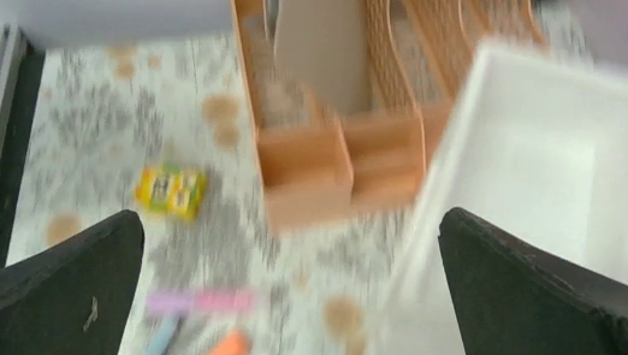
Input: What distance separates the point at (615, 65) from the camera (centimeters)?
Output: roughly 63.0 centimeters
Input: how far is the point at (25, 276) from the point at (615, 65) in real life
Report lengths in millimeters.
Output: roughly 696 millimeters
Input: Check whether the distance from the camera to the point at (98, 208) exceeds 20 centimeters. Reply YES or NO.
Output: YES
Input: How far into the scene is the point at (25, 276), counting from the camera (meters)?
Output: roughly 0.092 meters
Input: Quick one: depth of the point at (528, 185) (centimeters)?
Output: roughly 33.8 centimeters
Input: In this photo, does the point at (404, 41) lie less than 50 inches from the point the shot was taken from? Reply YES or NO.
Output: YES
